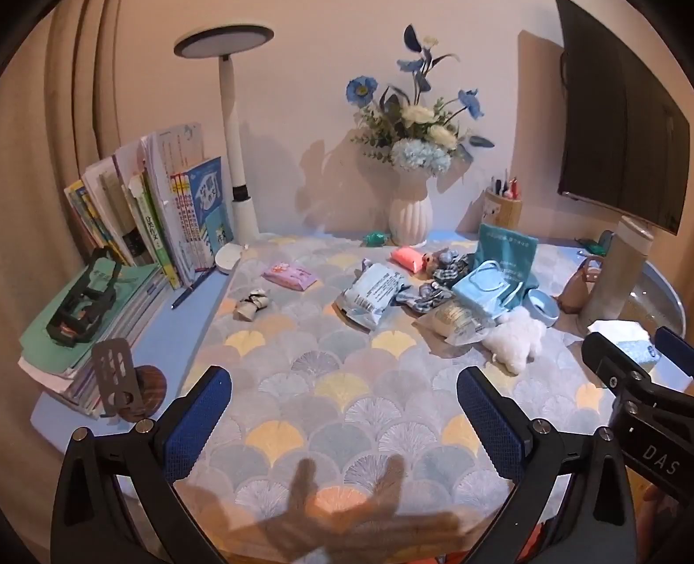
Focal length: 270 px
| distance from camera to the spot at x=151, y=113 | 41 centimeters. |
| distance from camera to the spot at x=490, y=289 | 32 centimeters. |
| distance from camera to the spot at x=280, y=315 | 38 centimeters. |
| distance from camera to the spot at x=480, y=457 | 20 centimeters. |
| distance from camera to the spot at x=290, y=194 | 57 centimeters. |
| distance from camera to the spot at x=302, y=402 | 26 centimeters. |
